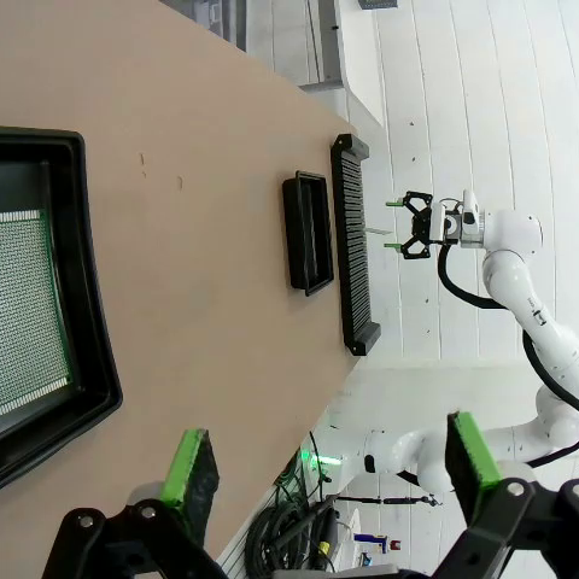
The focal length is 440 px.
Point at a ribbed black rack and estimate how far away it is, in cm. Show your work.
Pixel: (348, 151)
Endpoints: (348, 134), (363, 355)
Size in pixels = sqrt((363 - 348)^2 + (355 - 134)^2) = 222 px
True size: about 47.5 cm
Distance = focal length * true size / size in pixels = 440 * 47.5 / 222 = 94.1 cm
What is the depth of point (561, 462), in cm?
206.1
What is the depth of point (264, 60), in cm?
209.0
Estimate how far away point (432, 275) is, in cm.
205.9
